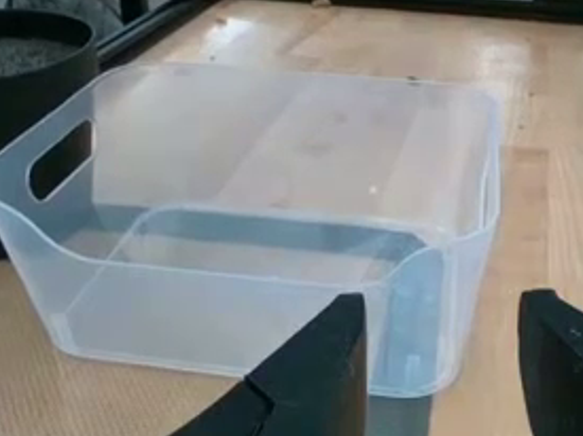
At what distance from the camera does the spot at pixel (196, 202) appear? Measure in millimeters. Use a full sentence.
=> The image puts the spot at pixel (196, 202) at a depth of 398mm.
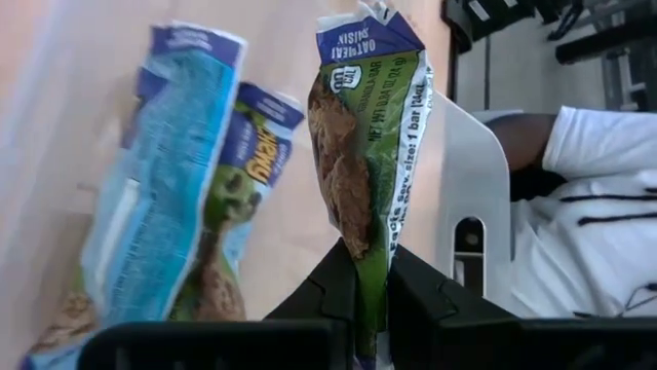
At what distance from the camera does the spot at pixel (441, 280) appear? Measure in millimeters. Use a full sentence.
=> The image puts the spot at pixel (441, 280) at a depth of 75mm.
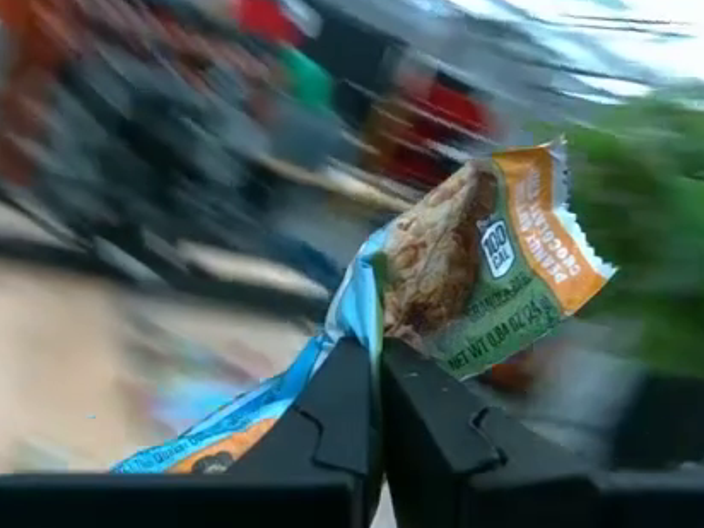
At what distance from the camera does the spot at pixel (70, 417) appear? Measure in millimeters. Use a full sentence.
=> The image puts the spot at pixel (70, 417) at a depth of 462mm.
